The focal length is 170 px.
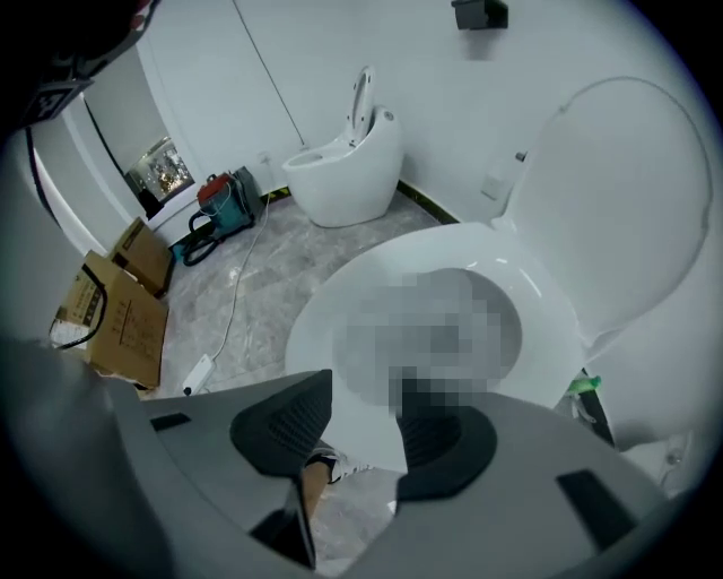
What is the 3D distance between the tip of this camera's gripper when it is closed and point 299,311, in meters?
0.675

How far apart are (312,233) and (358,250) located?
1.168ft

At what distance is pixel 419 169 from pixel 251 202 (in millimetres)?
1286

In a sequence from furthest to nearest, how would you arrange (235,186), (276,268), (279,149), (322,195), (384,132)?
(279,149)
(235,186)
(276,268)
(322,195)
(384,132)

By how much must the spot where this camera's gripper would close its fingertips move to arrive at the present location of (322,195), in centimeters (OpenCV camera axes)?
(-20.1, -53.3, 69.7)

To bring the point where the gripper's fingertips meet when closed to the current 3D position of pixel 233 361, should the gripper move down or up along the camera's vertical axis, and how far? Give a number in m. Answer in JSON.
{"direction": "down", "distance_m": 0.269}

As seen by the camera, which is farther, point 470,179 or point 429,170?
point 429,170

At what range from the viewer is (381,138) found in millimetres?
634

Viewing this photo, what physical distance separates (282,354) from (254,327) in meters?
0.210

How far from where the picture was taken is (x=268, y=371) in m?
0.581

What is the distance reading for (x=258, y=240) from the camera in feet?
3.512

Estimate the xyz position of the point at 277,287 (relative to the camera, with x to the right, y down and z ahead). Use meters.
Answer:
(-0.435, 0.000, 0.812)

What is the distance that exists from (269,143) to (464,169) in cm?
142.4

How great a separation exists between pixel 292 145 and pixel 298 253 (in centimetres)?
101.9

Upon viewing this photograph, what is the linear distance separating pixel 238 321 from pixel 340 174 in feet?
2.839

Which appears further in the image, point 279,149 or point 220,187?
point 279,149

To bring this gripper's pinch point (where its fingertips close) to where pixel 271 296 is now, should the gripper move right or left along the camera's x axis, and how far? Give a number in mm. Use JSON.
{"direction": "left", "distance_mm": 444}

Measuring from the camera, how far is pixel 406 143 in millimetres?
924

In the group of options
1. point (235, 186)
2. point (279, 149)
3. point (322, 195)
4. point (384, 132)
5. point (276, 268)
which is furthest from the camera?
point (279, 149)

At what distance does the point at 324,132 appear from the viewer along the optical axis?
1.105 metres

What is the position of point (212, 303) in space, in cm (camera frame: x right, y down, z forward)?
(-86.3, 9.1, 79.2)

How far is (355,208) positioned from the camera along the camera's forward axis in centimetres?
91.8

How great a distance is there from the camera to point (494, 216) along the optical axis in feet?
2.056

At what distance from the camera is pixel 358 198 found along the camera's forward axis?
0.860m

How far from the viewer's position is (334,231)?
102.2 centimetres

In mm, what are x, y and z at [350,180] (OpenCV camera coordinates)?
(-59, -532, 759)
